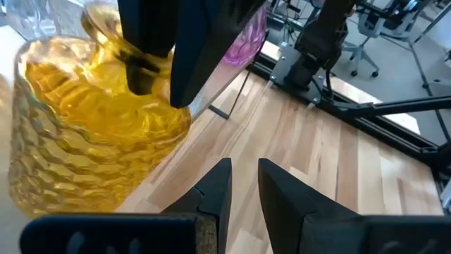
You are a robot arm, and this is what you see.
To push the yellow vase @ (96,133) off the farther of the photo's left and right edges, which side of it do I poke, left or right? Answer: left
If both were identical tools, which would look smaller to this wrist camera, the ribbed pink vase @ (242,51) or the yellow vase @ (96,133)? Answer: the ribbed pink vase
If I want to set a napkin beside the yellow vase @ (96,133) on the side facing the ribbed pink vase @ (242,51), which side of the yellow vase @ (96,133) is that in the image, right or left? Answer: right
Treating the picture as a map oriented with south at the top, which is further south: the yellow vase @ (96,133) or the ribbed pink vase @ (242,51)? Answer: the ribbed pink vase
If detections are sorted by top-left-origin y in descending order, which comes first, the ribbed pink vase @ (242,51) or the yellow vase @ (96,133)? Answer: the yellow vase
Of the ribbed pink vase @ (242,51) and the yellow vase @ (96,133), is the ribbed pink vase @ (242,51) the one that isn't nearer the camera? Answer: yes
